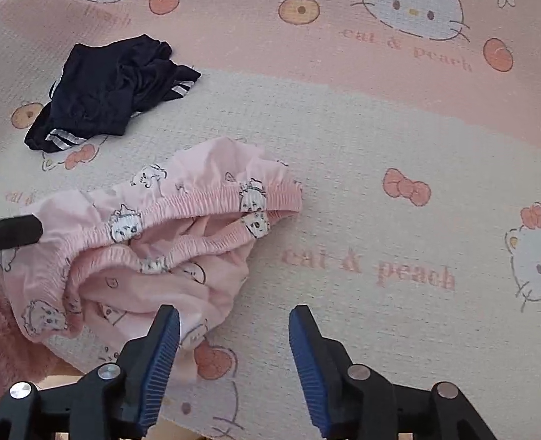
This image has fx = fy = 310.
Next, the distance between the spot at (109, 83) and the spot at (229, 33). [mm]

209 mm.

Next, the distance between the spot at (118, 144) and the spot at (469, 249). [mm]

425 mm.

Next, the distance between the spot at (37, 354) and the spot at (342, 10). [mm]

680 mm.

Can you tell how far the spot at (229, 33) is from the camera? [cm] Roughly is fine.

44 cm.

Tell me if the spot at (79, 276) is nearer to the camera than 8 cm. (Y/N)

N.

